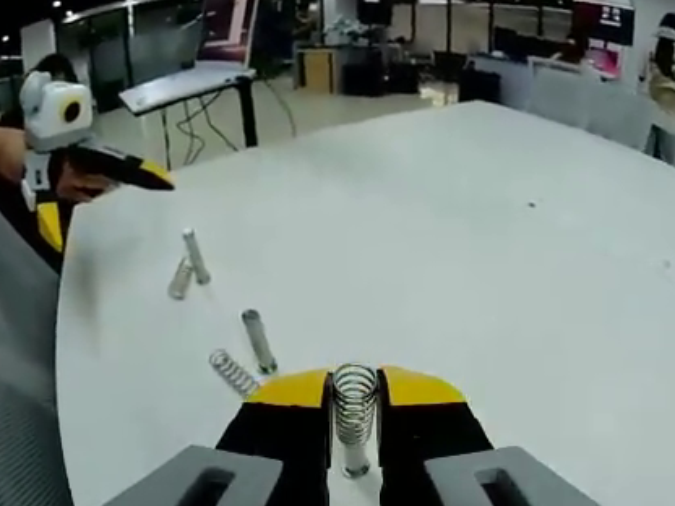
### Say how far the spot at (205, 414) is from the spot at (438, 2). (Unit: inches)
I'd say 227.0 inches.

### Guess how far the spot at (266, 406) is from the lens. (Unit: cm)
I'd say 8.6 centimetres.

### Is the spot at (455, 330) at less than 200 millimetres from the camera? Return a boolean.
False

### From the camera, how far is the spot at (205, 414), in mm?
Maybe 211 millimetres.

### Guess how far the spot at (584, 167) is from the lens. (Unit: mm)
The spot at (584, 167) sits about 553 millimetres away.

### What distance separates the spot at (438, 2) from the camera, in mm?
Somewhere near 4094 millimetres.

